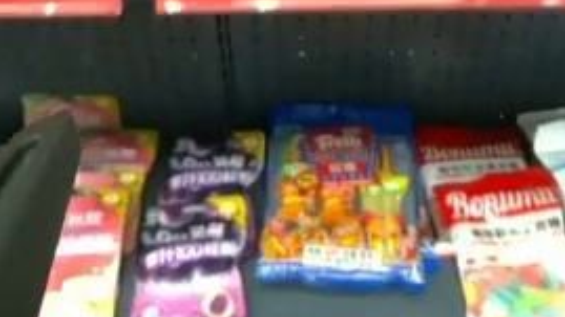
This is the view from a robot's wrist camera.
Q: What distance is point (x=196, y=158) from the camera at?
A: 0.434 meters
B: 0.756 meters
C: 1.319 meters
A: B
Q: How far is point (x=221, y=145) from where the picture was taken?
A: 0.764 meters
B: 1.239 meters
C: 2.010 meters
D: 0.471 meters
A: A
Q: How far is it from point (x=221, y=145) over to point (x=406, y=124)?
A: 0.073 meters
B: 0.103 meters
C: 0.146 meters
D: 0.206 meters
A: D
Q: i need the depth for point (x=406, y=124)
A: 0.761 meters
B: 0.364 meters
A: A
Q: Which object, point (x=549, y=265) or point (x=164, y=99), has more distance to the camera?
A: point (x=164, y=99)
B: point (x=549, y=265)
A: A
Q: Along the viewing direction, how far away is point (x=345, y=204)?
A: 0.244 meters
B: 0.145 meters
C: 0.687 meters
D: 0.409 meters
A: C
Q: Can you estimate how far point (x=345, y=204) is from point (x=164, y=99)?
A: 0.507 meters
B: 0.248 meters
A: B
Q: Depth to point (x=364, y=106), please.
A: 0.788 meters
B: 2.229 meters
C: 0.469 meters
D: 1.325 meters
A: A
